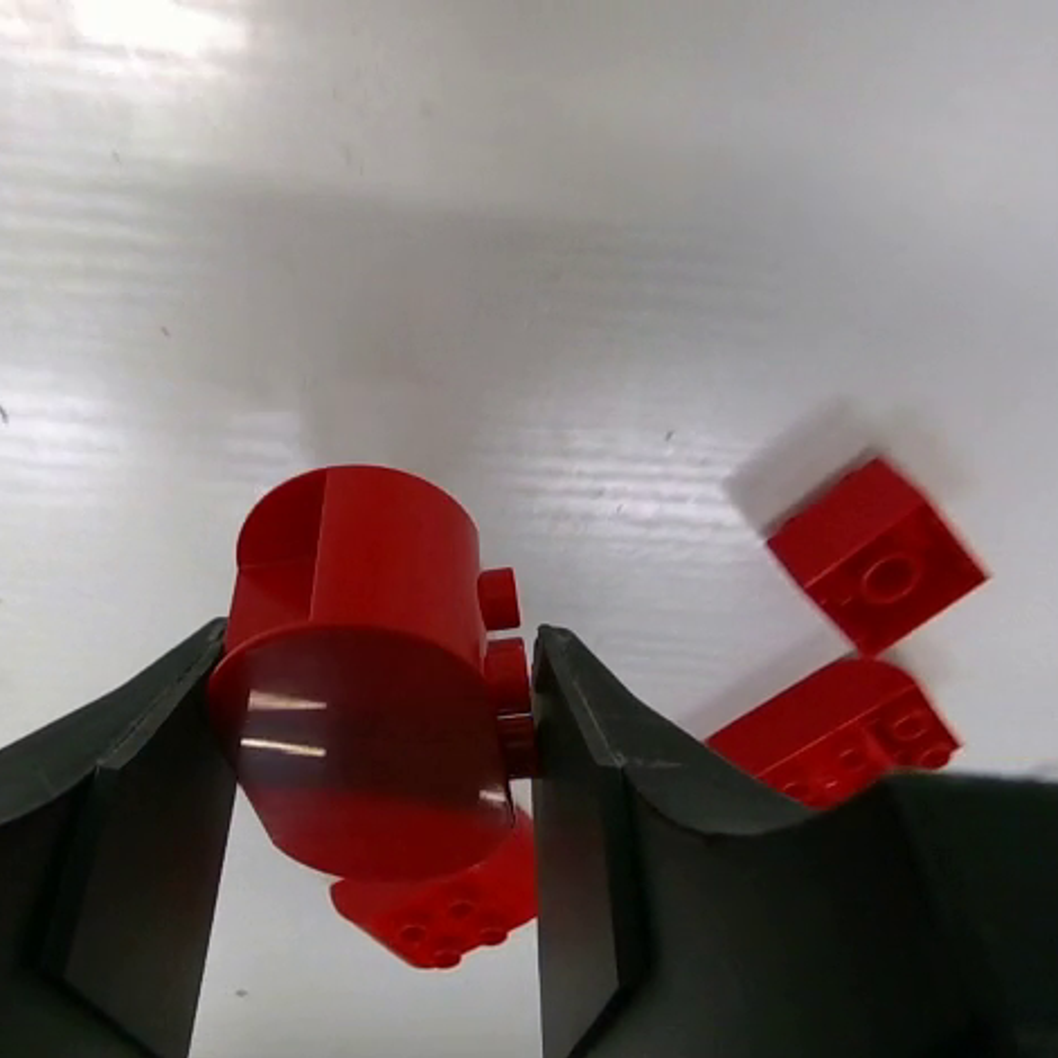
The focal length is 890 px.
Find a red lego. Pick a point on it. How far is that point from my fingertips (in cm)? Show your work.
Where the fingertips would meet: at (371, 647), depth: about 14.9 cm
Red lego: at (870, 550), depth: about 19.2 cm
Forward = object depth - fingertip depth = 19.2 - 14.9 = 4.3 cm
Right of the fingertips: about 10.7 cm
Down from the fingertips: about -1.6 cm
Total distance = sqrt(forward^2 + right^2 + down^2) = sqrt(4.3^2 + 10.7^2 + (-1.6)^2) = 11.6 cm
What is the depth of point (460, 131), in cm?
15.9
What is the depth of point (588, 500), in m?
0.202
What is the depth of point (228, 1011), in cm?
29.7
